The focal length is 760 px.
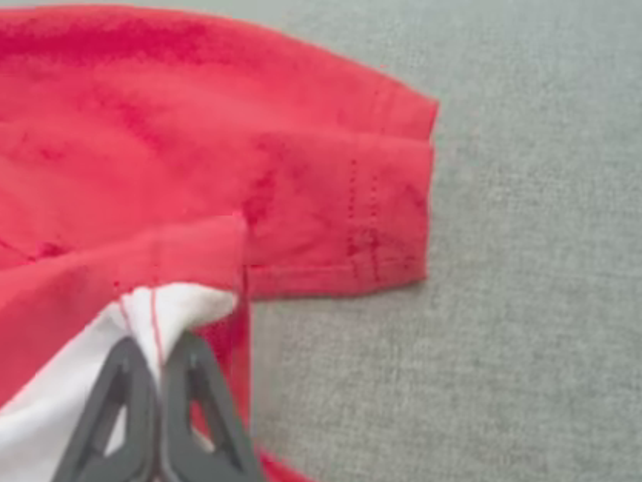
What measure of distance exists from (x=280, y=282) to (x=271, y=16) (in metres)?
0.190

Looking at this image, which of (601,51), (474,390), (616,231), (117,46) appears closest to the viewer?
(474,390)

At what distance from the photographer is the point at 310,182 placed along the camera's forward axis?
191 millimetres

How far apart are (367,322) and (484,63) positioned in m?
0.144

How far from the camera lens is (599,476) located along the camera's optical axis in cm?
16.2

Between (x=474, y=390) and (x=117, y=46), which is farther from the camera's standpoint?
(x=117, y=46)

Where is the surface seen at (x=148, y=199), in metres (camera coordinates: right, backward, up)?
(-0.049, -0.211, 0.012)

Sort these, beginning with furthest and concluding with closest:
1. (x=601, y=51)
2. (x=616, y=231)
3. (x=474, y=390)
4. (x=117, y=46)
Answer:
(x=601, y=51) > (x=117, y=46) > (x=616, y=231) > (x=474, y=390)

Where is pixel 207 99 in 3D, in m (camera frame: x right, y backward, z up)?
(-0.034, -0.228, 0.042)

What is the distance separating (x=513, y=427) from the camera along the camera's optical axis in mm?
171

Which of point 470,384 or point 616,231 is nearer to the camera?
point 470,384

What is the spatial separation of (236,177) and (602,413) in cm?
10.2

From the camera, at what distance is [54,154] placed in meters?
0.231

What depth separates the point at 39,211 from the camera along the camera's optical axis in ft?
0.629

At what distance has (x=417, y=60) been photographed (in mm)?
305

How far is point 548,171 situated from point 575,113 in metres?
0.038

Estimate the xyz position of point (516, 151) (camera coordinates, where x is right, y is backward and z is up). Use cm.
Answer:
(5.8, -25.0, 2.6)

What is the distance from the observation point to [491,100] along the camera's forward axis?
276 millimetres

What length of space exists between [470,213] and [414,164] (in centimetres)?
4.3

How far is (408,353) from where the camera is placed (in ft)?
0.611

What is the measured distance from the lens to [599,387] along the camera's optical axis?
179 mm
